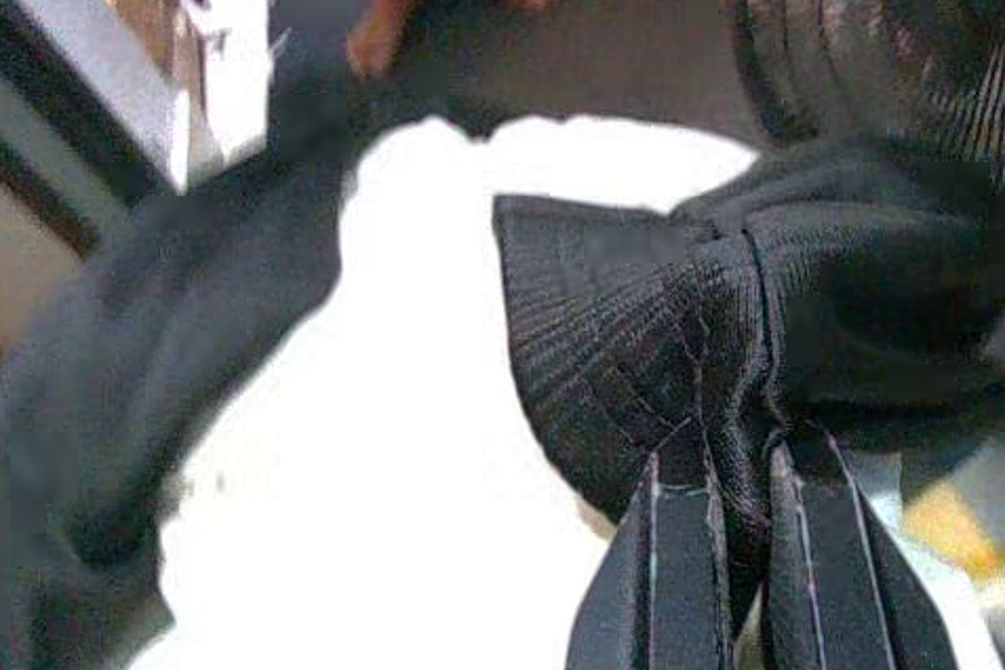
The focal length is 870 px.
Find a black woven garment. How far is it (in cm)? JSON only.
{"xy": [831, 289], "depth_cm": 10.2}
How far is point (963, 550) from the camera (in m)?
0.214
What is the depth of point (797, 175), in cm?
14.5
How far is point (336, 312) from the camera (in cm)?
23.1
